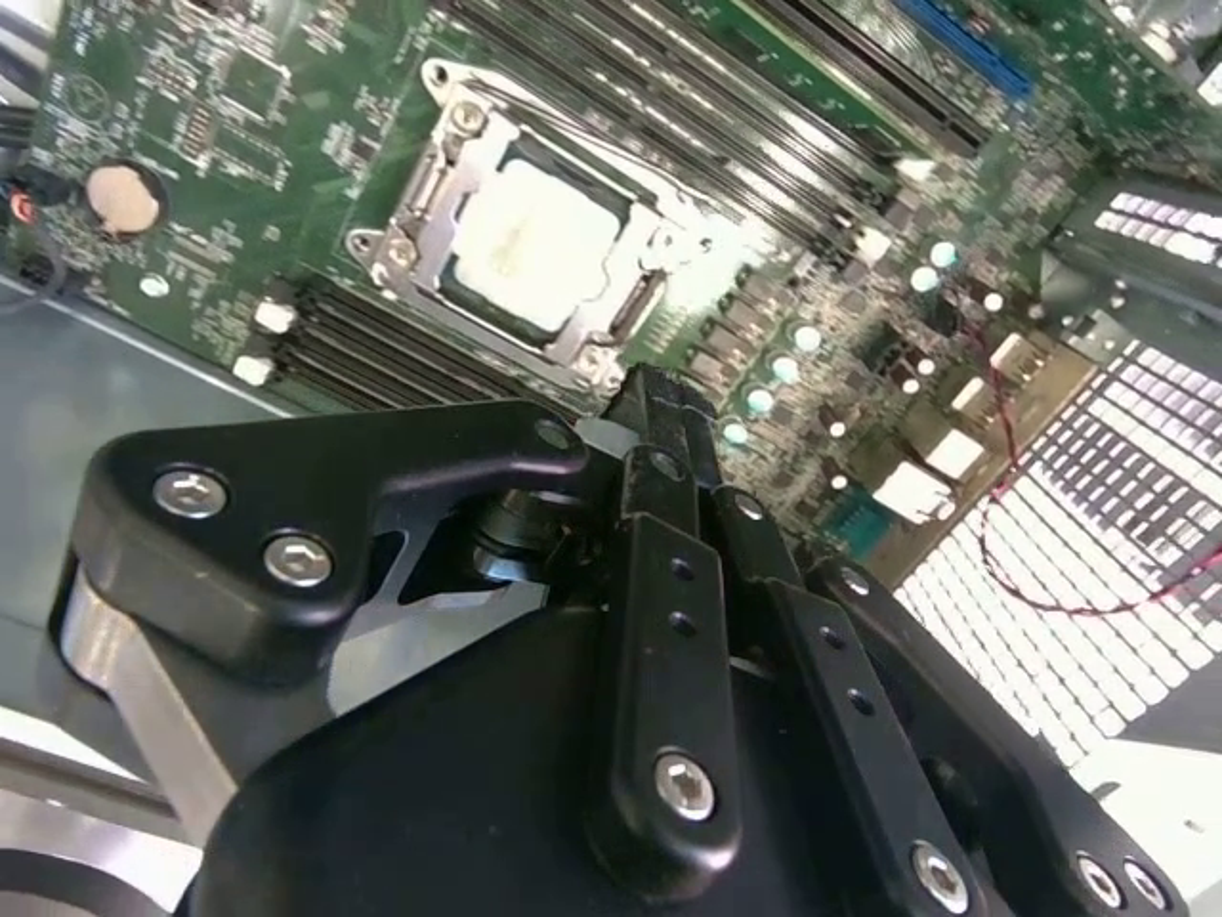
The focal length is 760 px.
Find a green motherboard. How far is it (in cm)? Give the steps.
Pixel: (367, 205)
Edges: (79, 277), (1037, 277)
Size in pixels = 1037 - 79 = 958 px
Physical size ≈ 31.3 cm
Depth = focal length · physical size / size in pixels = 760 · 31.3 / 958 = 24.8 cm
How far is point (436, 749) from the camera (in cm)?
6.3
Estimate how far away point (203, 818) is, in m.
0.064
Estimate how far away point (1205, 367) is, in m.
0.199
